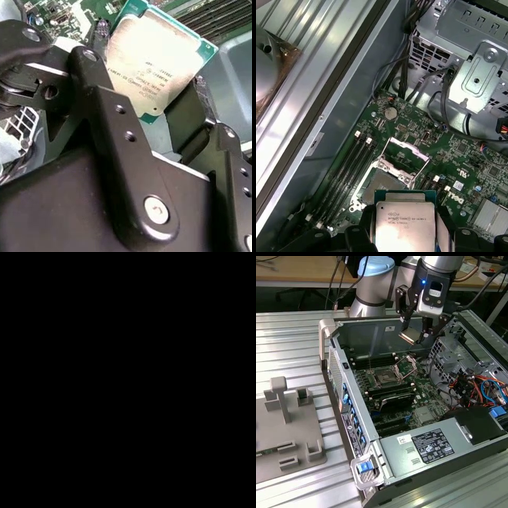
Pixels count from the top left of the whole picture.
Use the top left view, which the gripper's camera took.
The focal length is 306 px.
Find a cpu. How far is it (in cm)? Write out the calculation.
Position in the image: (156, 61)
Endpoints: (110, 37), (185, 86)
Apparent size = √((185 - 110)² + (86 - 37)²) = 90 px
Real size ≈ 4.5 cm
Distance from the camera = focal length × real size / apparent size = 306 × 4.5 / 90 = 15.3 cm
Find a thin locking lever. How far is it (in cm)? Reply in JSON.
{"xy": [251, 2], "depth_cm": 28.3}
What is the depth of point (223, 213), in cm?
8.5
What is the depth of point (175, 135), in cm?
14.9
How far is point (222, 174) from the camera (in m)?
0.100
